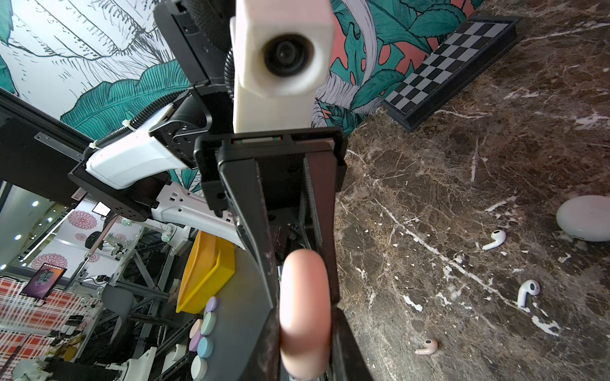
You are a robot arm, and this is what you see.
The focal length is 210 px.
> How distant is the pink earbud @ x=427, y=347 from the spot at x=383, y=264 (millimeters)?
~130 millimeters
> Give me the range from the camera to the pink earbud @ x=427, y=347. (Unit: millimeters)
~282 millimeters
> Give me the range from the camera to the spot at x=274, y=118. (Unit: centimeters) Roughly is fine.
~13 centimeters
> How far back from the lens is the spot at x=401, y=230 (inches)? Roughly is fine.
~16 inches
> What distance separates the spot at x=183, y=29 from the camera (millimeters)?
~145 millimeters
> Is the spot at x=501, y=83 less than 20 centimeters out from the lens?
No
